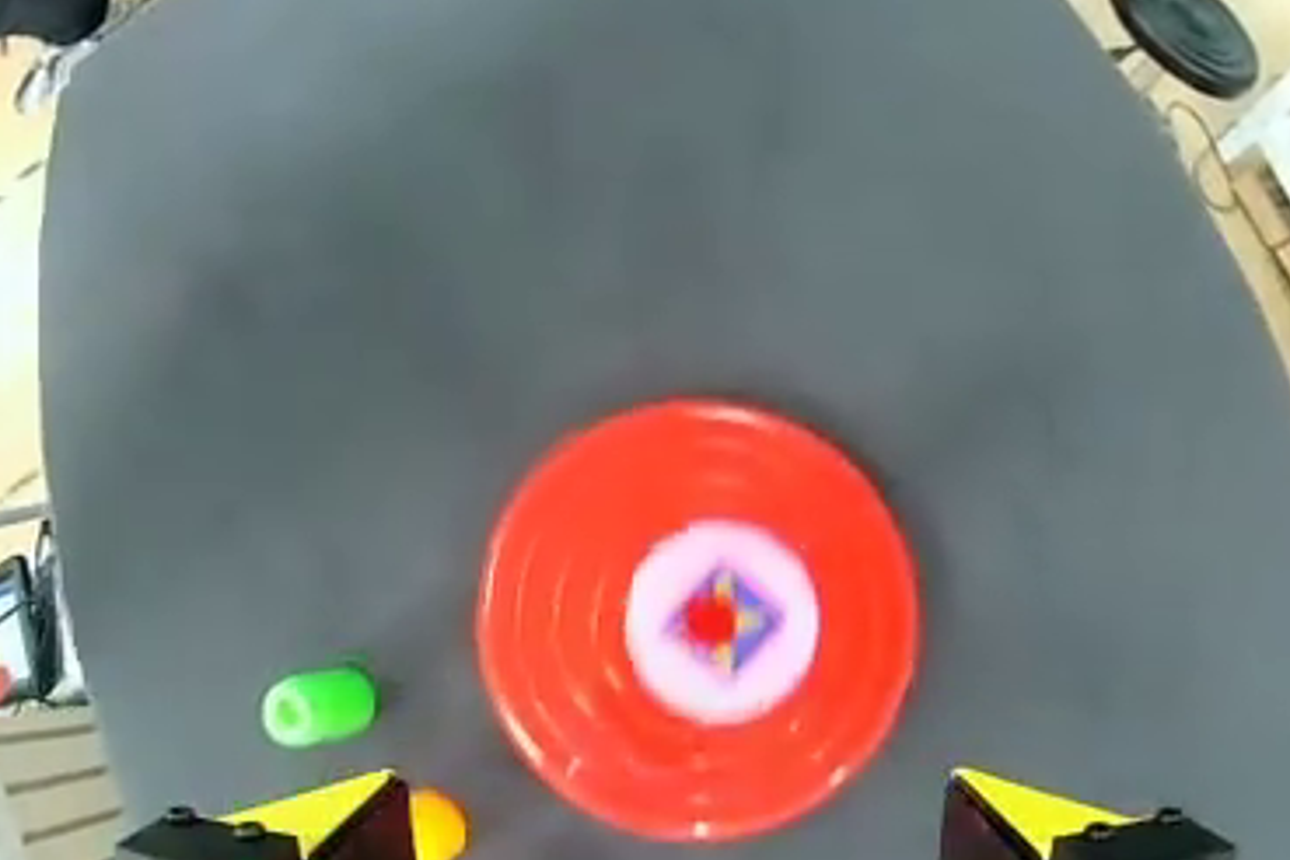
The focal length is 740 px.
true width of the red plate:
16.9 centimeters
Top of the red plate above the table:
2.5 centimeters
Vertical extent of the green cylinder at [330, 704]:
5.4 centimeters
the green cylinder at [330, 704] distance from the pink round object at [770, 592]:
17.2 centimeters
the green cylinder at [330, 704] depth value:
24.9 centimeters
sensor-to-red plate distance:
26.6 centimeters
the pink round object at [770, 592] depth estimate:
27.2 centimeters
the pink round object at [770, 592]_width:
7.1 centimeters
